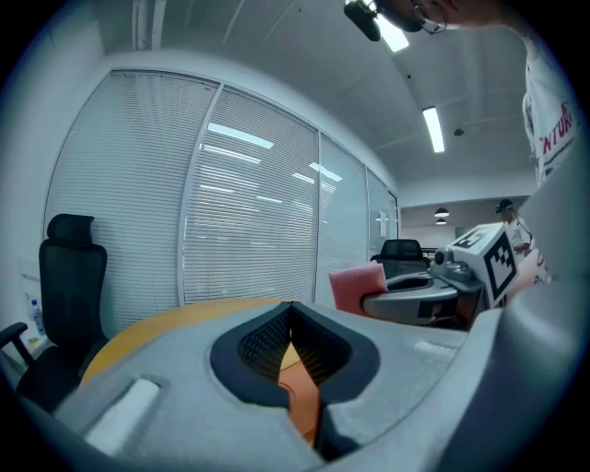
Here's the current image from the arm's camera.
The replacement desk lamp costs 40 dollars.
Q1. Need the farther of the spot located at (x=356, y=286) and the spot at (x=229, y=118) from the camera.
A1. the spot at (x=229, y=118)

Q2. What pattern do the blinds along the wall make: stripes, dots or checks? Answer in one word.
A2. Stripes

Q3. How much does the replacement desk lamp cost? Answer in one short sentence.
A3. The replacement desk lamp costs 40 dollars.

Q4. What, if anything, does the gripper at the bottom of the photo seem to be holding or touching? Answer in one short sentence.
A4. There is something flat and orange-brown between its jaws, but it's unclear whether the gripper is holding it.

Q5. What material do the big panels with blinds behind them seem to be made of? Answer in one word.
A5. Glass

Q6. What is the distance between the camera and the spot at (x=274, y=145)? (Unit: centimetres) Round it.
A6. approximately 108 centimeters

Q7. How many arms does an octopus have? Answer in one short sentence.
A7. An octopus has eight arms.

